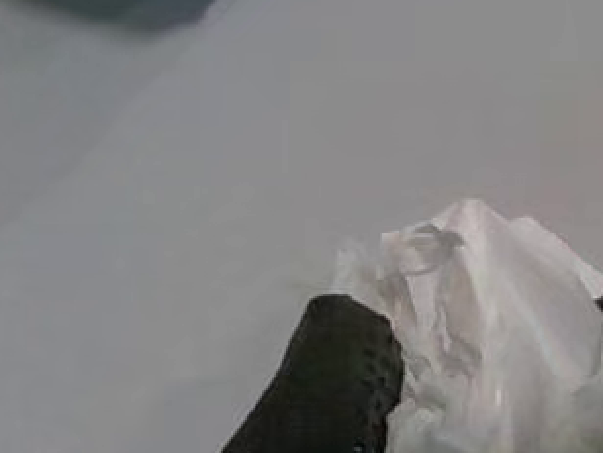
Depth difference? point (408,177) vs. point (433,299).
~31 mm.
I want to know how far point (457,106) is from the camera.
~136 mm.
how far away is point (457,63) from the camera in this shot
~143 mm.
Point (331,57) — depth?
~155 mm.
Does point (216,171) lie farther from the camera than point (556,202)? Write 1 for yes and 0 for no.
1
